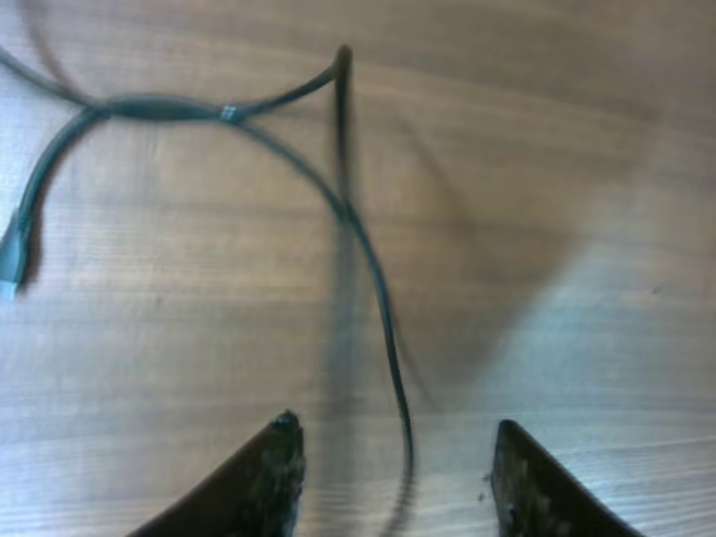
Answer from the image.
Depth estimate for the surface at (576,97), please. (in cm)
35 cm.

Range to the surface at (157,376)? (in cm)
30 cm.

Is the surface at (294,228) nearer the camera than the surface at (633,309), or is it the reverse?
The surface at (294,228).

How far off is the surface at (117,102) from whoever took this picture? (in cm)
28 cm.

How far is the surface at (117,102) from the surface at (157,376)? (in cm)
16 cm.

The surface at (27,281) is less than 15 cm from camera, true?
No.

How far does the camera sit from the surface at (318,72)? (in cm)
30 cm.

